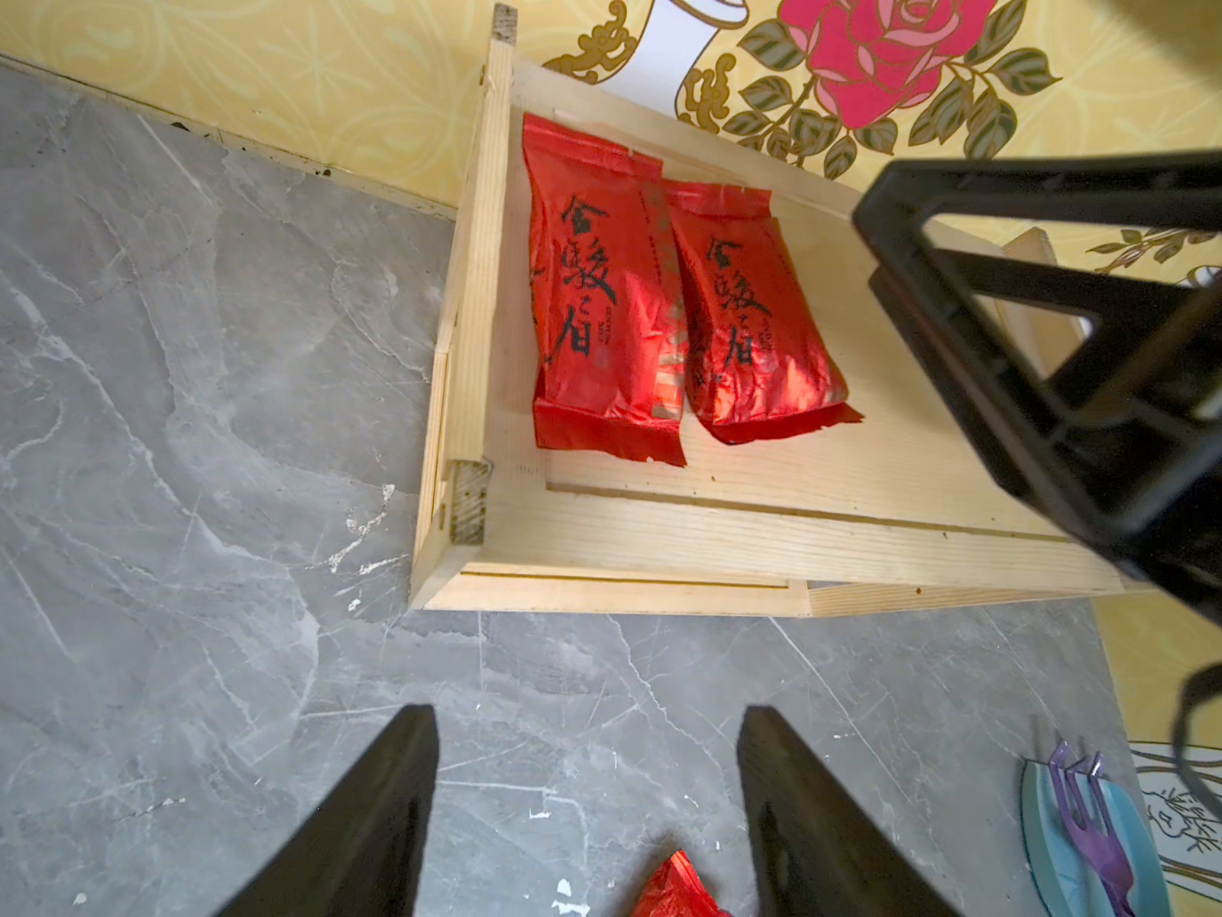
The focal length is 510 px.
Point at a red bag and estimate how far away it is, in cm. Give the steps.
Pixel: (603, 259)
Opposite edges: (601, 139), (612, 454)
Span in the image = √((612 - 601)² + (454 - 139)²) = 315 px
Actual span ≈ 10.3 cm
Distance from the camera = focal length × actual span / span in the image = 510 × 10.3 / 315 = 16.7 cm
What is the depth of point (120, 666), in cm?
26.5
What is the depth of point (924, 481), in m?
0.21
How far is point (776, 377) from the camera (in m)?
0.17
